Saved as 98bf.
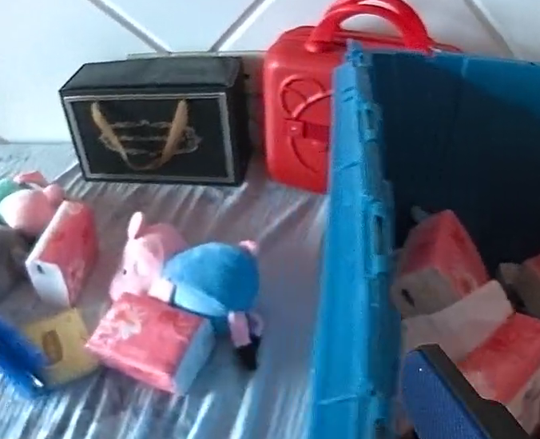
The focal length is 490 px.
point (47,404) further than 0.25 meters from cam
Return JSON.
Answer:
{"result": true}
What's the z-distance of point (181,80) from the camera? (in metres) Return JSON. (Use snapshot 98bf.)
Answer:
{"result_m": 0.695}
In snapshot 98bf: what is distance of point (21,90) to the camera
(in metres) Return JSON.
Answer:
{"result_m": 0.867}
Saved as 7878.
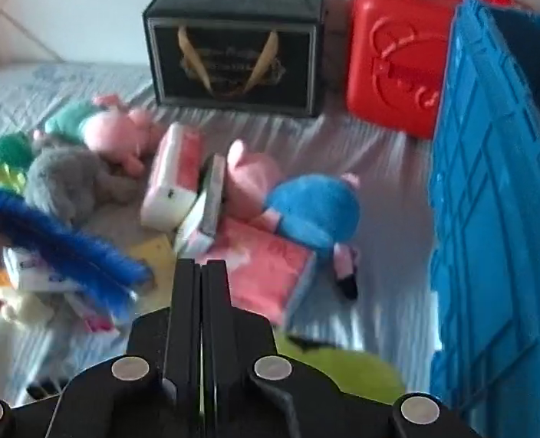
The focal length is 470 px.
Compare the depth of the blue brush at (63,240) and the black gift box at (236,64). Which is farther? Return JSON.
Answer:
{"result": "black gift box"}
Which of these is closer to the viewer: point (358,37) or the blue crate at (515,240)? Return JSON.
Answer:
{"result": "blue crate at (515,240)"}
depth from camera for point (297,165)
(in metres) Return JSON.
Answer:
{"result_m": 0.696}
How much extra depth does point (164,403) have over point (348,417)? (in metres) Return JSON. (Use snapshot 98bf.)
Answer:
{"result_m": 0.318}
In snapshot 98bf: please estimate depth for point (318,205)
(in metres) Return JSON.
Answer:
{"result_m": 0.746}
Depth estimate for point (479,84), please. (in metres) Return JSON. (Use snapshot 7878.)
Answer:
{"result_m": 0.358}
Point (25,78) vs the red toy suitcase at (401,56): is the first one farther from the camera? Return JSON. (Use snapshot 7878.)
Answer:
{"result": true}
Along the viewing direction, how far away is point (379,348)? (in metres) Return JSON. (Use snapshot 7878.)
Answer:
{"result_m": 0.511}
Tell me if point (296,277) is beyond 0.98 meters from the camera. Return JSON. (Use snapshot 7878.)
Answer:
{"result": false}
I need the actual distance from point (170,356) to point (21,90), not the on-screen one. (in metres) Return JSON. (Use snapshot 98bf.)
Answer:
{"result_m": 0.673}
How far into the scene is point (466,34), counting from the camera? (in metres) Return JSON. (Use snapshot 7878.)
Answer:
{"result_m": 0.409}
